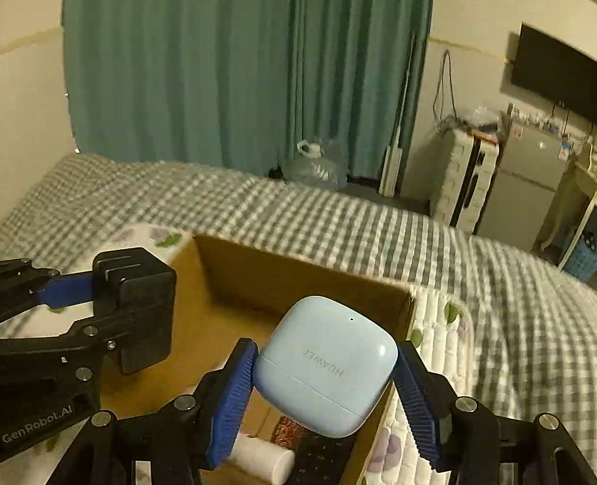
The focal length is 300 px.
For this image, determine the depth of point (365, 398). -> The z-distance from the camera to point (365, 398) is 92 mm.
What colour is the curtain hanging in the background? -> Bluish green
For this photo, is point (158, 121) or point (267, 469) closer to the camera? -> Measured from the camera, the closer of point (158, 121) and point (267, 469) is point (267, 469).
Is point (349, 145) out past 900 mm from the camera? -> Yes.
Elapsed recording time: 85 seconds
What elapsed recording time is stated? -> 85 seconds
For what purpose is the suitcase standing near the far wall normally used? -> It is normally used to carry clothing and personal belongings when travelling.
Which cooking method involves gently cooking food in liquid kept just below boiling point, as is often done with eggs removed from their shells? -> Poaching
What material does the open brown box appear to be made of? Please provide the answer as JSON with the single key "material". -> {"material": "cardboard"}
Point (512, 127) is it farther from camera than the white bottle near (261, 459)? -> Yes.
